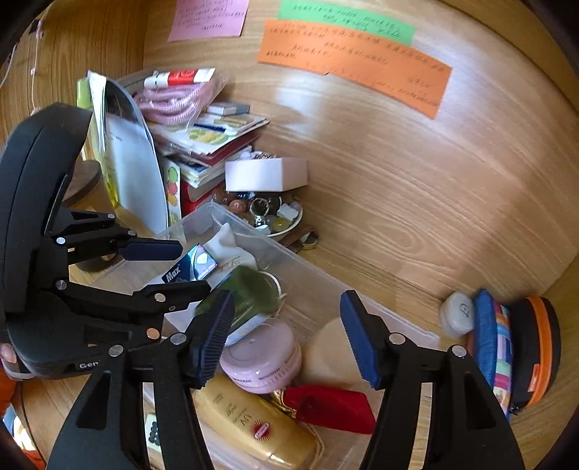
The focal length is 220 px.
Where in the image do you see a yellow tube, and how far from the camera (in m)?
(253, 419), 0.126 m

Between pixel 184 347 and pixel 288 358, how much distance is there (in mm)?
90

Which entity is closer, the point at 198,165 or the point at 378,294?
the point at 198,165

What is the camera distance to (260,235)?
0.657ft

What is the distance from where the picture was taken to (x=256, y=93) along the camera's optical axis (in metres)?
0.232

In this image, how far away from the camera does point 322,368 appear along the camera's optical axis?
132 millimetres

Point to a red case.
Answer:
[326,405]

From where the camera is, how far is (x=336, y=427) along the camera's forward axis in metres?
0.128

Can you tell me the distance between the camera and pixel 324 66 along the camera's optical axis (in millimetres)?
180

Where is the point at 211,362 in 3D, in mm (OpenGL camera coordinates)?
(-28, -46, -72)

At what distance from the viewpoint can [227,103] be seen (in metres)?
0.224

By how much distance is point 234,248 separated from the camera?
0.207 m

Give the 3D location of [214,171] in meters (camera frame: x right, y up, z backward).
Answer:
(-0.078, 0.074, -0.225)

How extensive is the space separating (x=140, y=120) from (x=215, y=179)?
4.41 inches

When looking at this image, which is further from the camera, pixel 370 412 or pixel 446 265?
pixel 446 265

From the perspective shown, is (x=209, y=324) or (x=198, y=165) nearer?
(x=209, y=324)

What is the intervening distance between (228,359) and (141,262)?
175 millimetres

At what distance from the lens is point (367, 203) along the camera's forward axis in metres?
0.256

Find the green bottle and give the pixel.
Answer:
(250, 297)

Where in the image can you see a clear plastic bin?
(326, 282)

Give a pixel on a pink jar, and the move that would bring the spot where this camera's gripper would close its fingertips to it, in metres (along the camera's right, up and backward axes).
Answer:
(261,358), offset (-0.018, -0.043, -0.005)

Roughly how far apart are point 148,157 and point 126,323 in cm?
17.8
